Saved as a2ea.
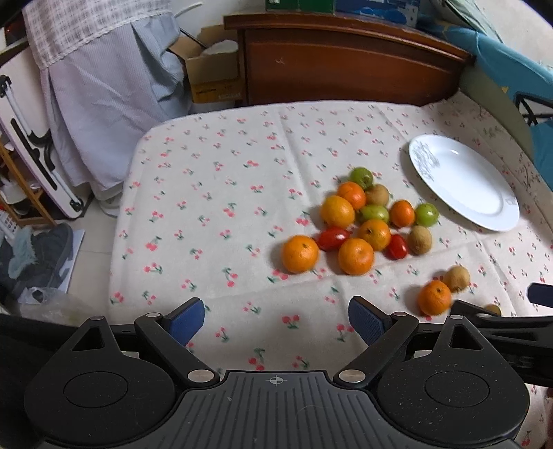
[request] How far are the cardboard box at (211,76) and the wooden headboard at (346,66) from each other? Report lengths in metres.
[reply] 0.317
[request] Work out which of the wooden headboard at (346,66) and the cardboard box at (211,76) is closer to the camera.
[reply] wooden headboard
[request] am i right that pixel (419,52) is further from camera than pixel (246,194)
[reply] yep
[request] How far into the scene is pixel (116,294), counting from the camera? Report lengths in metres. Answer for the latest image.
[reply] 0.208
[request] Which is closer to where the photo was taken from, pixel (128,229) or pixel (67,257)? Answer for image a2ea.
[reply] pixel (128,229)
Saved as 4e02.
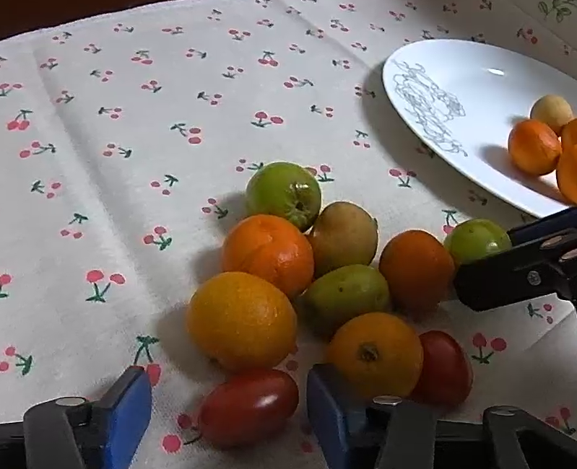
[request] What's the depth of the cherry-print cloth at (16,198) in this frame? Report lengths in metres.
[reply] 0.214
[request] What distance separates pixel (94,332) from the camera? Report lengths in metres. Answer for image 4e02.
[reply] 0.175
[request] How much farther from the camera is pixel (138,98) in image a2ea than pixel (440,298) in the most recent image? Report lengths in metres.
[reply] 0.259
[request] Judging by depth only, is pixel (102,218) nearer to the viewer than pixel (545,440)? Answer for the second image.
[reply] nope
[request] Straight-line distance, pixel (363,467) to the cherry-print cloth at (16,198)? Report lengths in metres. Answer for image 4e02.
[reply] 0.187
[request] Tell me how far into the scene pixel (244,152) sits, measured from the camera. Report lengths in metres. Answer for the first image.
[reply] 0.327
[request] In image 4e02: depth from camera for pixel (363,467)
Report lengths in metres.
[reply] 0.098
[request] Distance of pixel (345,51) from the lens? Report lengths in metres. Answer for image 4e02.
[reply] 0.352
